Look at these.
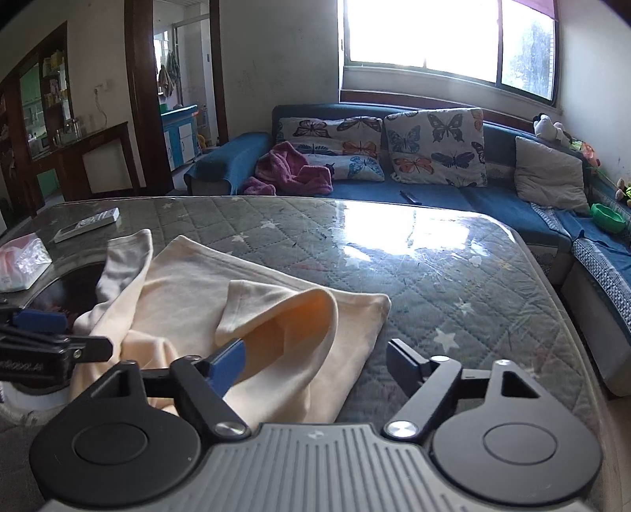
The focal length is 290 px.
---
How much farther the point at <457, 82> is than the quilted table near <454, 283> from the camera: 153.7 cm.
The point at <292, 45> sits 144.7 cm from the camera.
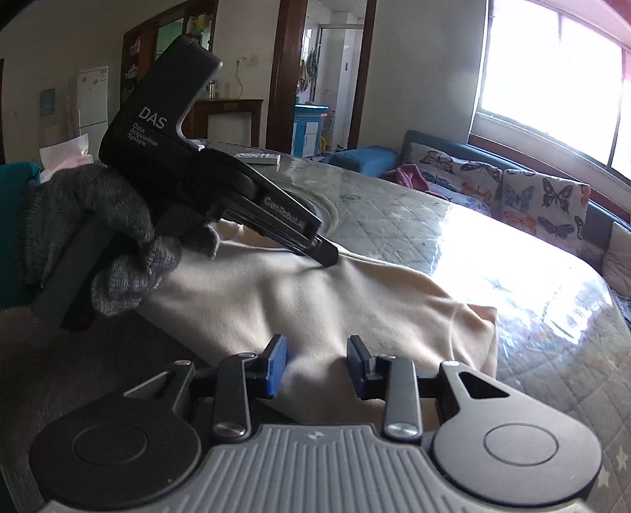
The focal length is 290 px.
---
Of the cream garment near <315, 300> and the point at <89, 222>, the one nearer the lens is the point at <89, 222>.
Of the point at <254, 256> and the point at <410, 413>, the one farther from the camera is the point at <254, 256>.
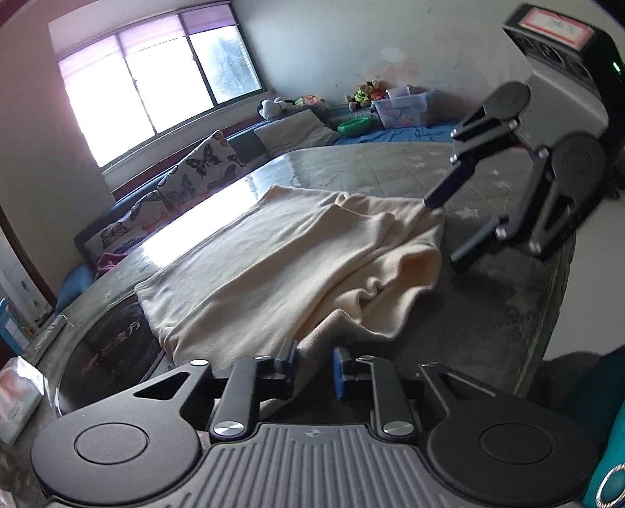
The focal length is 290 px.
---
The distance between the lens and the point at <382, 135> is 184.1 cm.
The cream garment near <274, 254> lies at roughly 26.2 cm from the camera.
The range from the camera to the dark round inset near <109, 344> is 29.1 cm.
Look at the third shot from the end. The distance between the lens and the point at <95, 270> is 34.7 cm.
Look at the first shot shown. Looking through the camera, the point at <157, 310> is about 27.2 cm away.
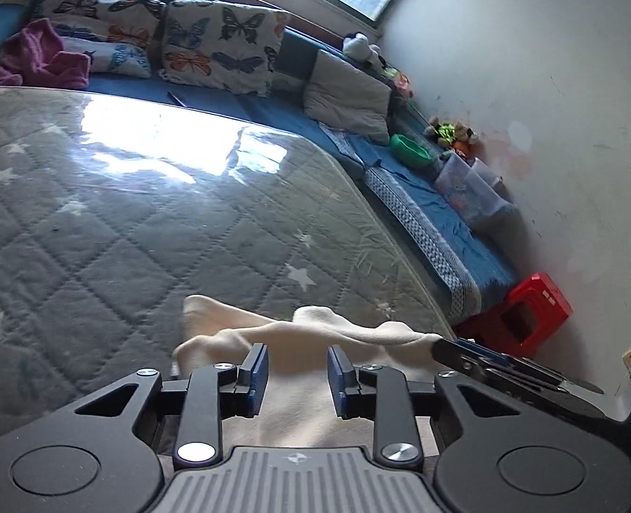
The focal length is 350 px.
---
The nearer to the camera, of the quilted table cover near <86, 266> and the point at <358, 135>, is the quilted table cover near <86, 266>.
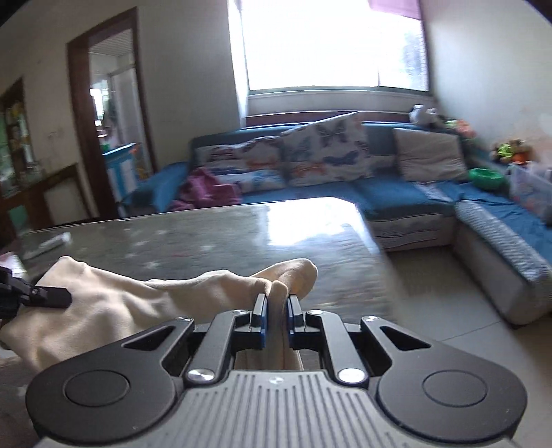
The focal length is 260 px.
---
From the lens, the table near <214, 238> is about 45.6 cm away.
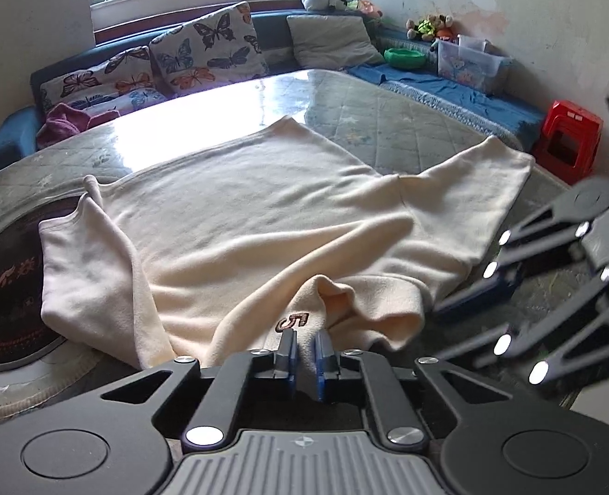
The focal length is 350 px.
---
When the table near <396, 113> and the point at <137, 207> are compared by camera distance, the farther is the table near <396, 113>.
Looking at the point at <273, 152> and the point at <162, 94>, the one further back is the point at <162, 94>.
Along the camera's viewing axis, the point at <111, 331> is 18.9 cm out.
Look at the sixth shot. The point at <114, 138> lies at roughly 45.6 cm from the camera.
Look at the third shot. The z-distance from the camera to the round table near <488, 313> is 16.0 cm.
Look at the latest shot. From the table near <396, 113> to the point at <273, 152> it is 23.7 cm.
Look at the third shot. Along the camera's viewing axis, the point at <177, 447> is 4.9 cm out.
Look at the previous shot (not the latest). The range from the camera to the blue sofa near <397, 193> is 139.2 cm.
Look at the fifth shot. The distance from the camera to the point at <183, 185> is 154.8 cm.
